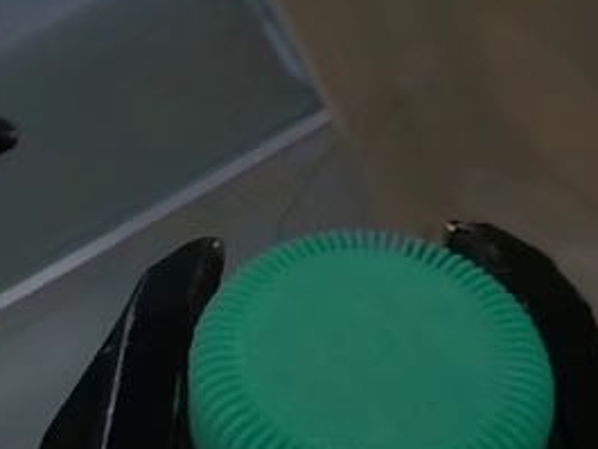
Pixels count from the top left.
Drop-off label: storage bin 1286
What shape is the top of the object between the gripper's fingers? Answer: Round, with a ridged edge
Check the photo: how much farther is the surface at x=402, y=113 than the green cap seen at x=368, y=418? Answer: Relative to the green cap seen at x=368, y=418, the surface at x=402, y=113 is further back by 33 cm.
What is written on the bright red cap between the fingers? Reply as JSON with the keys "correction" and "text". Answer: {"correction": "The cap is green, not red.", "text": null}
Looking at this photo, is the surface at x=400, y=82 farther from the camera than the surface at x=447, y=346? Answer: Yes
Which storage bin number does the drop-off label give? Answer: The label gives storage bin 1286.
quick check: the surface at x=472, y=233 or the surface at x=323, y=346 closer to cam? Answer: The nearer to the camera, of the surface at x=472, y=233 and the surface at x=323, y=346, is the surface at x=323, y=346.
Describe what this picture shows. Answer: A green ribbed cap sits between two black gripper fingers, with a dim grey surface and a brown area behind it.
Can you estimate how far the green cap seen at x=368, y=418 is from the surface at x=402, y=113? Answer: As the crow flies, the surface at x=402, y=113 to the green cap seen at x=368, y=418 is 34 cm.
